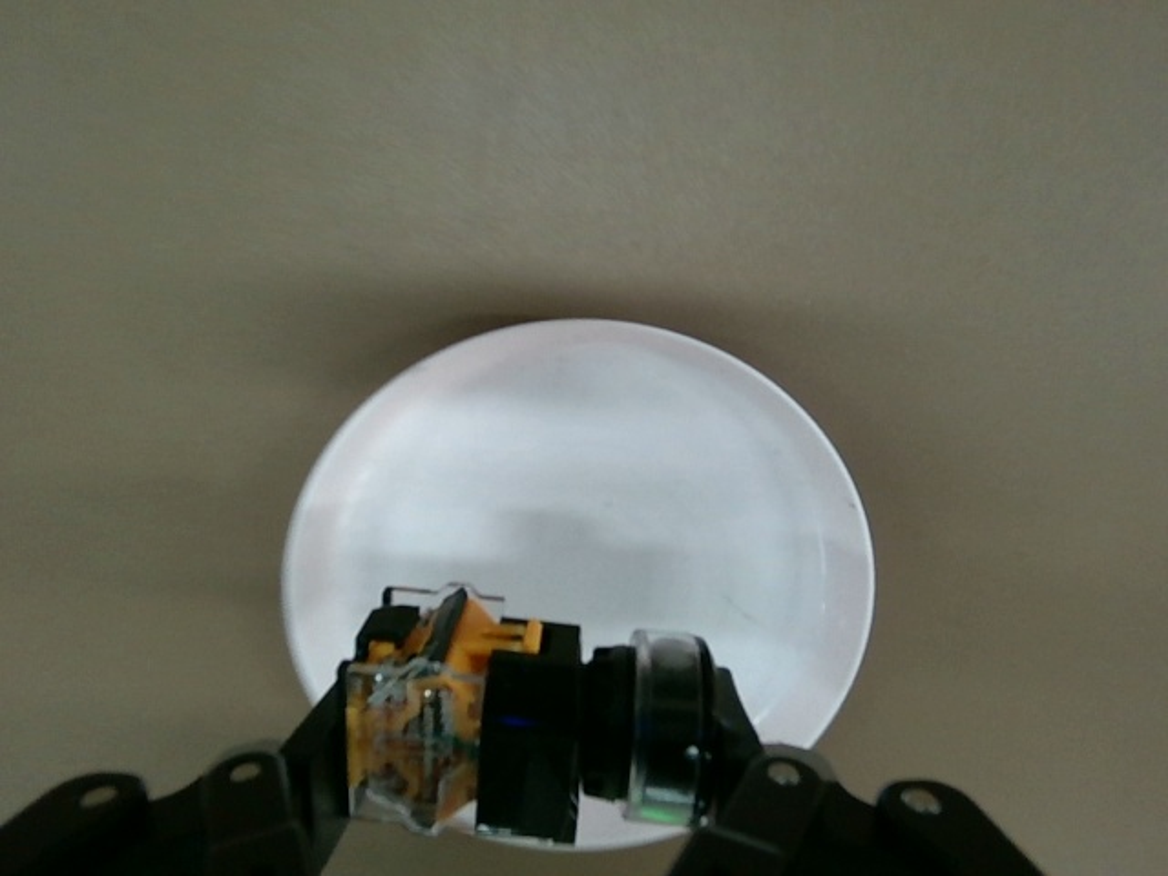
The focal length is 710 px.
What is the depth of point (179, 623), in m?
0.24
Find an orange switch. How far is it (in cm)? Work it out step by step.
Location: (426, 712)
Endpoints: (347, 672), (479, 730)
Apparent size = sqrt((479 - 347)^2 + (730 - 672)^2) = 144 px
Actual size: about 2.5 cm
Distance = focal length * actual size / apparent size = 710 * 2.5 / 144 = 12.3 cm
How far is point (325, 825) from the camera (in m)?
0.12
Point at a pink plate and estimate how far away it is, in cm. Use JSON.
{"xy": [603, 493], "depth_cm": 22.9}
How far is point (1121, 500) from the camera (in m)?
0.23
